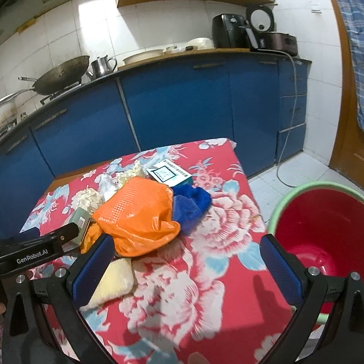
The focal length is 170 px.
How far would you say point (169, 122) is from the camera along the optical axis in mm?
677

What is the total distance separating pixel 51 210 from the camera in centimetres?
34.1

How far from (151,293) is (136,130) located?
1.950 feet

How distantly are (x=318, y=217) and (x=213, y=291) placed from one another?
0.981 ft

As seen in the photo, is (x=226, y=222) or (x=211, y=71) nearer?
(x=226, y=222)

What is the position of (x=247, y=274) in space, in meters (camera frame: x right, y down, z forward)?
(0.070, 0.101, 0.158)

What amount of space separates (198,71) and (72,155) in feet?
1.98

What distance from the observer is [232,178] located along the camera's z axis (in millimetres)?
290

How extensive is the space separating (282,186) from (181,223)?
1.00 metres

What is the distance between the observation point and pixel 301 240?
349 millimetres

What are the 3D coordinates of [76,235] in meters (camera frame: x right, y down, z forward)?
(-0.131, 0.065, 0.176)

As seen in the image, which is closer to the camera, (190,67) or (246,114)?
(190,67)

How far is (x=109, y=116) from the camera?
566 mm

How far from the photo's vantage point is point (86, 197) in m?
0.26

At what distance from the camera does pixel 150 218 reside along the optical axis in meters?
0.19

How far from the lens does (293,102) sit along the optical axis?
0.89 meters

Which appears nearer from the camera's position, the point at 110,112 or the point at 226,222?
the point at 226,222

